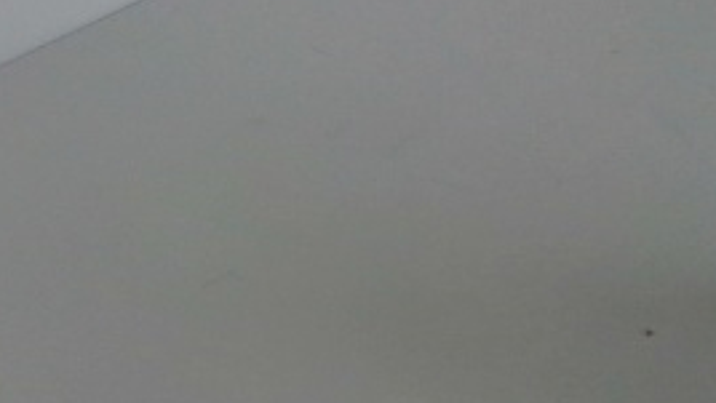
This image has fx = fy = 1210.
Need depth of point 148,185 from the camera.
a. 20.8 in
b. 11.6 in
a
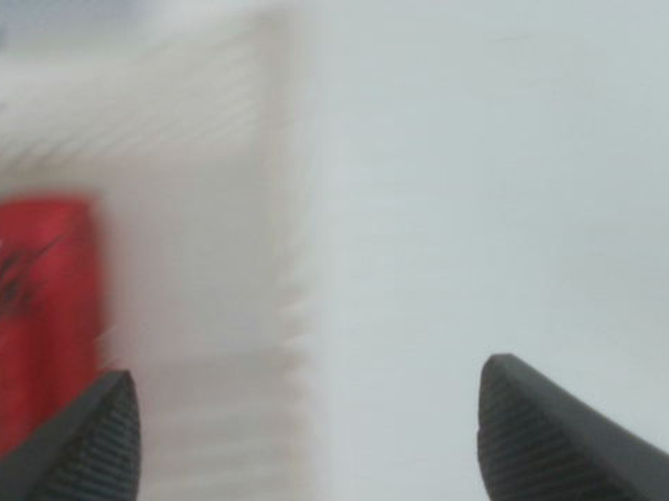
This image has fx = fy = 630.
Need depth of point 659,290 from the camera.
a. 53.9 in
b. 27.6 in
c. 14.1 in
c
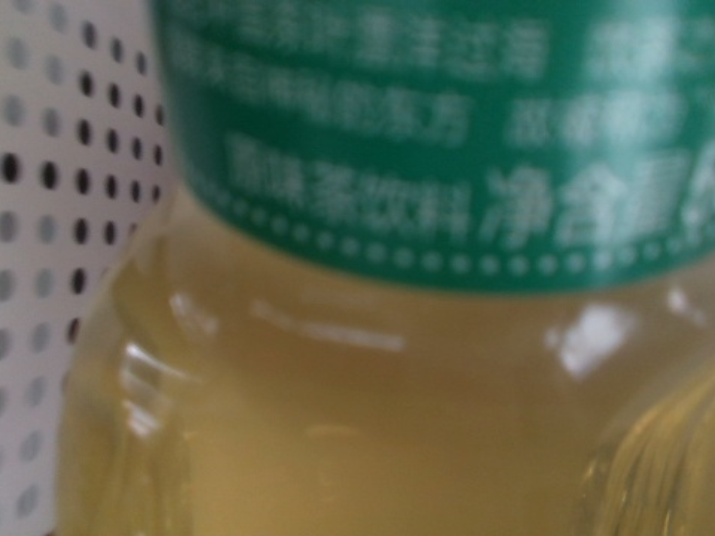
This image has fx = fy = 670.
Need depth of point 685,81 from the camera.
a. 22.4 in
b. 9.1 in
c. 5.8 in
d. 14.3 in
b
